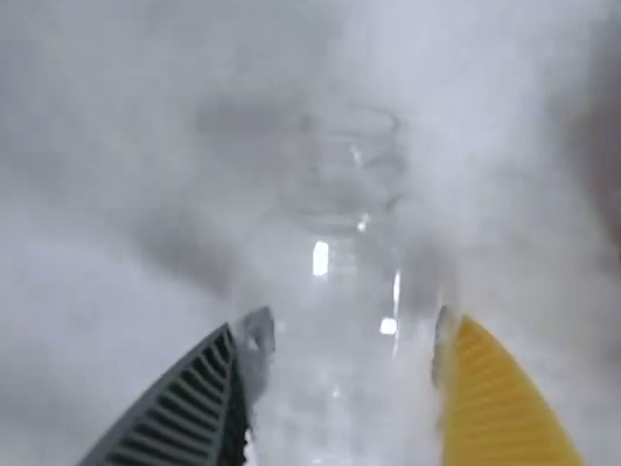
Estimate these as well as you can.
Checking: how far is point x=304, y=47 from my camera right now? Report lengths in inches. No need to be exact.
About 4 inches

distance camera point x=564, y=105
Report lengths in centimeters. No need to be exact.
About 10 centimeters

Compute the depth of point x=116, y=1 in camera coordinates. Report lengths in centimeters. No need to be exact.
About 10 centimeters

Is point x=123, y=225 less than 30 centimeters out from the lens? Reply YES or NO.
YES

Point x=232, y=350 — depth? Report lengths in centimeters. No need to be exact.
About 11 centimeters

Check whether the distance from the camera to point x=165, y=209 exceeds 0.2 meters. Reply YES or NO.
NO

